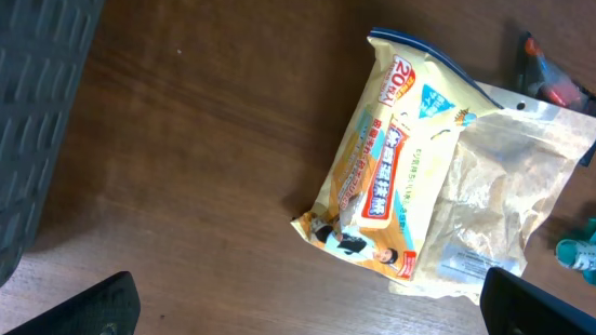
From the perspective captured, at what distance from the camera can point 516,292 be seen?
0.263ft

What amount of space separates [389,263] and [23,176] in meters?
0.291

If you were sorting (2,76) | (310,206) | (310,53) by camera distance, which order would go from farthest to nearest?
(310,206), (310,53), (2,76)

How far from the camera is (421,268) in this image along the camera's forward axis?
13.74 inches

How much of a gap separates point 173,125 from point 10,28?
0.489 ft

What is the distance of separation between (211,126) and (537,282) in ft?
1.321

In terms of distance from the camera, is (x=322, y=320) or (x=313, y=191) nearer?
(x=313, y=191)

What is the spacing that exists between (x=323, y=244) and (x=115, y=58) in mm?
240

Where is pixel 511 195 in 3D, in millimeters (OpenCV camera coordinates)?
(208, 27, 332)

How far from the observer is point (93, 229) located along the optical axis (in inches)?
12.73

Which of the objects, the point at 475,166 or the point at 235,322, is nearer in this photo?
the point at 475,166

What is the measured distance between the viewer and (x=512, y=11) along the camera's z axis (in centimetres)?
33.9

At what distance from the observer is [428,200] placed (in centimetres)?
34.5

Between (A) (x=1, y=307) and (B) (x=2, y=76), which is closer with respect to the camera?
(B) (x=2, y=76)

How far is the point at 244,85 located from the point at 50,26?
148 millimetres

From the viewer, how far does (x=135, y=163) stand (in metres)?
0.319

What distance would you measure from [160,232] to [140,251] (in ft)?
0.084

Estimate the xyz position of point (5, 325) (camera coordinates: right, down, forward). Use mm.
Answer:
(-264, 143, 327)

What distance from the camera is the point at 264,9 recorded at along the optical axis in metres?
0.311

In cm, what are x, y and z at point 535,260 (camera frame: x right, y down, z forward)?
(27.4, 10.8, 38.9)

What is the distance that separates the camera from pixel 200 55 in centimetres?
31.1

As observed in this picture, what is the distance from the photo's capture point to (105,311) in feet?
0.270

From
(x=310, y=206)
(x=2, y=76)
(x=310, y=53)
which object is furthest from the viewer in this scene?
(x=310, y=206)
